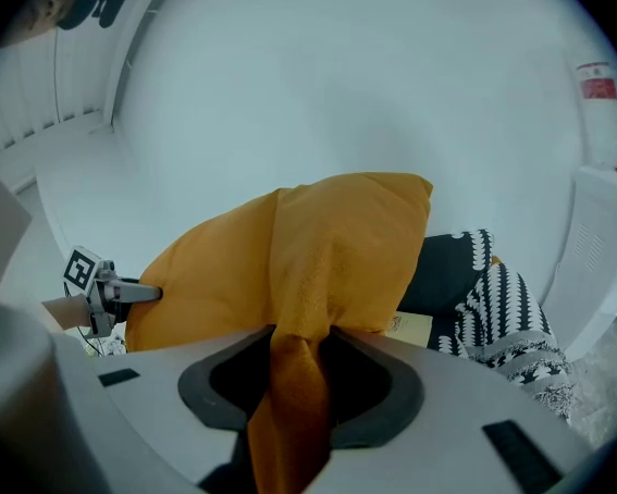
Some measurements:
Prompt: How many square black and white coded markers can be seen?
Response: One.

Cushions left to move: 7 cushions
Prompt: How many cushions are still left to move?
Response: 7 cushions.

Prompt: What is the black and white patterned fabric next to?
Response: The black and white patterned fabric is next to the mustard-orange cloth item, on its right.

Prompt: Find the distance between the spot at (225, 155) and the camera. (Unit: m) Roughly is fine. Answer in JSON.
Response: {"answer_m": 0.70}

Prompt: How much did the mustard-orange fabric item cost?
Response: I can't tell from the photo.

